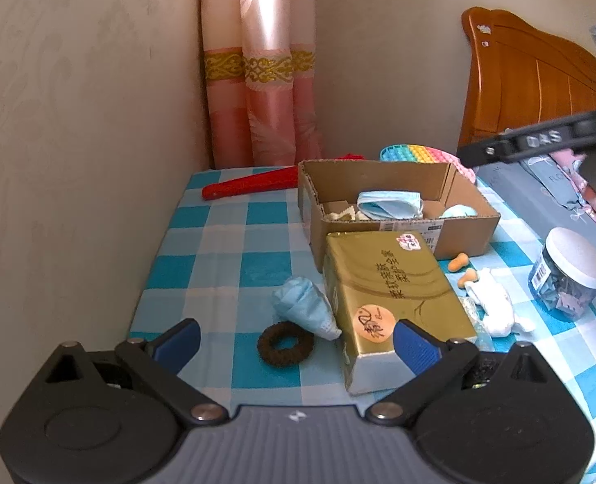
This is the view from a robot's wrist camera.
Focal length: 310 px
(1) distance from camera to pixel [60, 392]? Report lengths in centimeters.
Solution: 5.4 centimeters
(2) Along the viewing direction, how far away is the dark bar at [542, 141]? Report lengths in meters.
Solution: 0.143 meters
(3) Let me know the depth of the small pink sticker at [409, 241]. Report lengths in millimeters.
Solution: 270 millimeters
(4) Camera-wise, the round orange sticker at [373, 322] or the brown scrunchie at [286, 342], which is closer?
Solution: The round orange sticker
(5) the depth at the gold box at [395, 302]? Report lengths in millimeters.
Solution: 212 millimeters
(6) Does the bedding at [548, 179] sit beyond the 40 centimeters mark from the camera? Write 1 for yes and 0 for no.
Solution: 1
